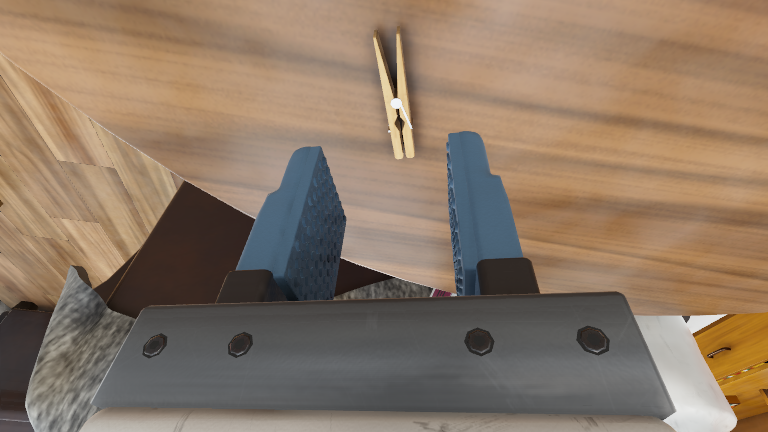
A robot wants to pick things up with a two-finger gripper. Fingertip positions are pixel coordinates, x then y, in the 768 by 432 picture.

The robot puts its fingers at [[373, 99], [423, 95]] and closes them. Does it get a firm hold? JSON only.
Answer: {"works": true}

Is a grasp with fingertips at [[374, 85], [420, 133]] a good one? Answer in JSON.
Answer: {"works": false, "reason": "slips"}

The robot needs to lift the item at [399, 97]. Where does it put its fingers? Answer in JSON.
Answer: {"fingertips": [[366, 101], [429, 93]]}

